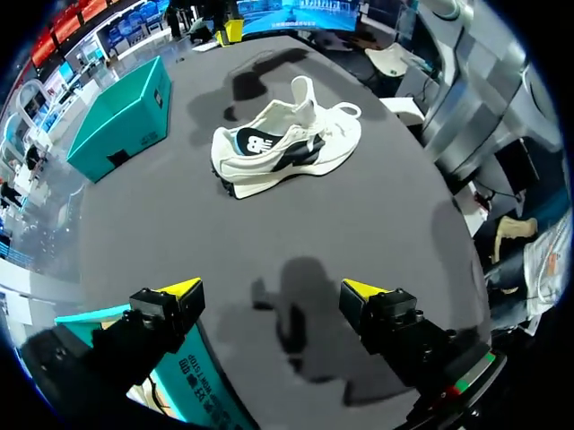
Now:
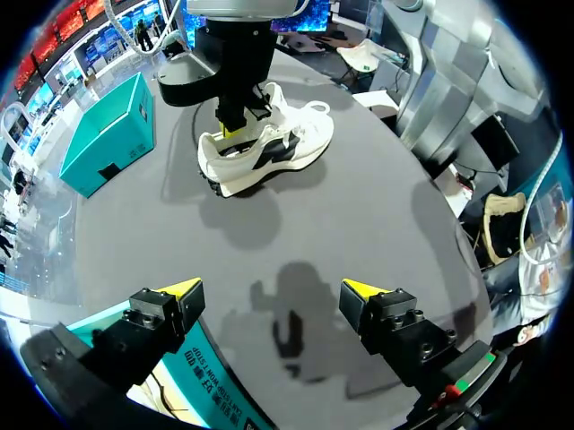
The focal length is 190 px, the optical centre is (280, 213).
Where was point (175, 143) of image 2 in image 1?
[190, 133]
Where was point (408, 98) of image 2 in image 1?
[436, 109]
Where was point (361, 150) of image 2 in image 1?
[387, 160]
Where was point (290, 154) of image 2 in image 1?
[312, 158]
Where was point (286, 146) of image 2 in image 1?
[310, 149]
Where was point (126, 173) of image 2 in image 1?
[135, 160]
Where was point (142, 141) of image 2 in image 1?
[154, 128]
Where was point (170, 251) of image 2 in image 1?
[175, 248]
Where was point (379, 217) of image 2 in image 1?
[399, 234]
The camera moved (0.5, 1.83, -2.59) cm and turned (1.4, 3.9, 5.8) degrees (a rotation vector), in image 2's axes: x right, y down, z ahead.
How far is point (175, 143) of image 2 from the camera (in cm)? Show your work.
Same point in image 1: (190, 133)
Lens distortion: too large to triangulate
Depth by eye ≈ 41.5 cm
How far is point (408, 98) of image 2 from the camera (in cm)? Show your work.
Same point in image 1: (436, 109)
Lens distortion: too large to triangulate
Depth by eye ≈ 57.7 cm
